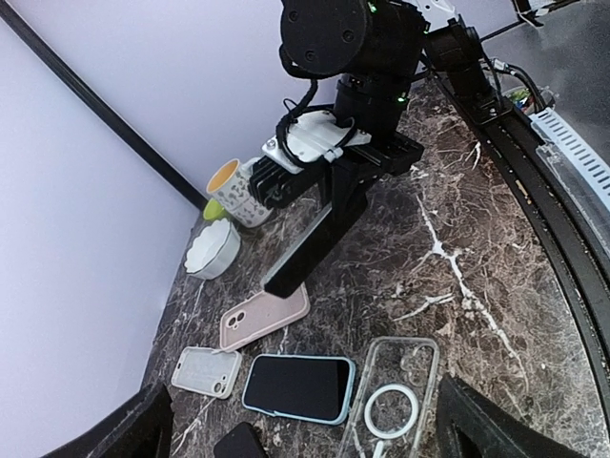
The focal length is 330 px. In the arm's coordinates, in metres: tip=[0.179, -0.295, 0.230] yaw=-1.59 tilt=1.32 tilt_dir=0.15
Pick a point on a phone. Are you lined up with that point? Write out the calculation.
Phone: at (308, 388)
Spot straight below the gripper: (454, 452)
Offset right in the image ≈ -0.140 m
Offset up in the image ≈ 0.101 m
Image right, in the arm's axes = (cos(yaw), sin(yaw)) = (cos(-1.59), sin(-1.59)) = (-0.019, -1.000)
Image up, in the arm's axes = (-sin(yaw), cos(yaw)) = (1.000, -0.019)
Move = offset right * image right + offset up * image up = -0.140 * (-0.019, -1.000) + 0.101 * (1.000, -0.019) = (0.104, 0.138) m
Target = tip + move = (0.179, -0.295) + (0.104, 0.138) = (0.283, -0.157) m
Length of the move = sqrt(0.104^2 + 0.138^2) = 0.173 m
Lined up (within 0.02 m)? 0.173 >= 0.02, so no
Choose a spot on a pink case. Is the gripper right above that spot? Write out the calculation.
Pink case: at (263, 314)
Spot straight below the gripper: (454, 452)
Offset right in the image ≈ -0.214 m
Offset up in the image ≈ 0.233 m
Image right, in the arm's axes = (cos(yaw), sin(yaw)) = (cos(-1.59), sin(-1.59)) = (-0.019, -1.000)
Image up, in the arm's axes = (-sin(yaw), cos(yaw)) = (1.000, -0.019)
Move = offset right * image right + offset up * image up = -0.214 * (-0.019, -1.000) + 0.233 * (1.000, -0.019) = (0.237, 0.210) m
Target = tip + move = (0.179, -0.295) + (0.237, 0.210) = (0.416, -0.085) m
Length of the move = sqrt(0.237^2 + 0.210^2) = 0.317 m
Lined up (within 0.02 m)? 0.317 >= 0.02, so no
